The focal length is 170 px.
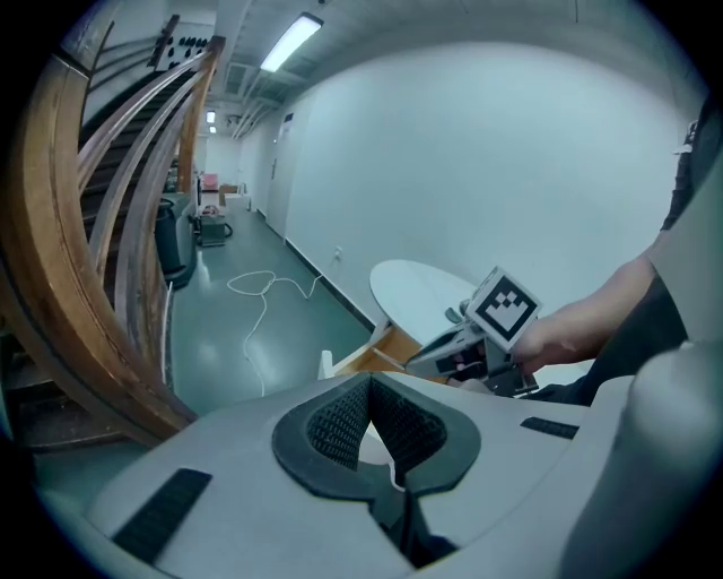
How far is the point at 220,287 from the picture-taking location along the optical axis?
4.001 ft

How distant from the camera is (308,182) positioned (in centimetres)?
162.7

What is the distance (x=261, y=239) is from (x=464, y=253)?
8.397ft

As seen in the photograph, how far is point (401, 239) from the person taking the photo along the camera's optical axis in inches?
40.19

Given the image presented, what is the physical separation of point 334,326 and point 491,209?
124.1 centimetres

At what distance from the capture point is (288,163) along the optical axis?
6.286ft

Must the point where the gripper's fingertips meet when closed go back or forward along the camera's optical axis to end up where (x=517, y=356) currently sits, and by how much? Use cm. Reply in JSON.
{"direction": "forward", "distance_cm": 4.7}

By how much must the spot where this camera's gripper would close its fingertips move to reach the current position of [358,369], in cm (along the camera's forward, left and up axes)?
(38.1, 3.1, -19.1)

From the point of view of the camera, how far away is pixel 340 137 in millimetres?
1200

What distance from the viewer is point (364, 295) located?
4.403 ft

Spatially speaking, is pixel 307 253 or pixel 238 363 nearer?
pixel 238 363

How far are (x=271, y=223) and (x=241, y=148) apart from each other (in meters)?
5.086

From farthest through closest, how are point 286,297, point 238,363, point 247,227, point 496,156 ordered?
point 247,227 > point 286,297 > point 238,363 > point 496,156

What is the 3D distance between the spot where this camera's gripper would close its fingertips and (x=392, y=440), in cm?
4.6

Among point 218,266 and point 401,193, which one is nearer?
point 401,193

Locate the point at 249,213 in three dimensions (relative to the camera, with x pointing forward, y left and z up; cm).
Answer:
(317.4, 259.2, 167.4)

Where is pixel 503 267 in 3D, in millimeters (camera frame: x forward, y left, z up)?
(664, -632, 98)

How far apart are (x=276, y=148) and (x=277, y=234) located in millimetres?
1504

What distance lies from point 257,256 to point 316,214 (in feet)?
2.963

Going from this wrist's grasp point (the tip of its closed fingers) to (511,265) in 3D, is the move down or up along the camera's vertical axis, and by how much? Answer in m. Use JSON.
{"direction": "up", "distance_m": 0.160}

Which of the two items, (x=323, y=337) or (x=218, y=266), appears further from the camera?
(x=218, y=266)

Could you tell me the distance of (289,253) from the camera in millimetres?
2077

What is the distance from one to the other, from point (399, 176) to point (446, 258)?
0.581m

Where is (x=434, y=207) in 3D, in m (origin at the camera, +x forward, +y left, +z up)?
(0.842, -0.369, 0.441)

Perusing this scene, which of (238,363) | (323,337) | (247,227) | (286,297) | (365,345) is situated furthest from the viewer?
(247,227)

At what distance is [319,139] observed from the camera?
4.587 feet

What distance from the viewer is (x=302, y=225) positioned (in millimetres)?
1854
